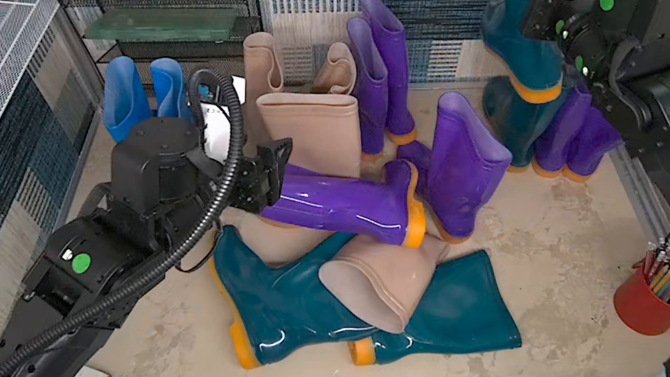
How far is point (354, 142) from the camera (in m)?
0.830
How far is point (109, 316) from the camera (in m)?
0.413
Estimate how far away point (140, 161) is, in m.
0.408
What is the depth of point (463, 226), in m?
0.948
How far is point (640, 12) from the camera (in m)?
0.441
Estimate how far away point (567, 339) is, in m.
0.866
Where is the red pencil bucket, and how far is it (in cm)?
(633, 296), 91.6 cm
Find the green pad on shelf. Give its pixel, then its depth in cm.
(123, 23), 100.0 cm
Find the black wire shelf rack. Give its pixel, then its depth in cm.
(194, 3), 109.5 cm
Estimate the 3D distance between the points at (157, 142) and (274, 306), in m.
0.480
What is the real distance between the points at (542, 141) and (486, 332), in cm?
36.1
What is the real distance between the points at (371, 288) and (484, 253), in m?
0.275
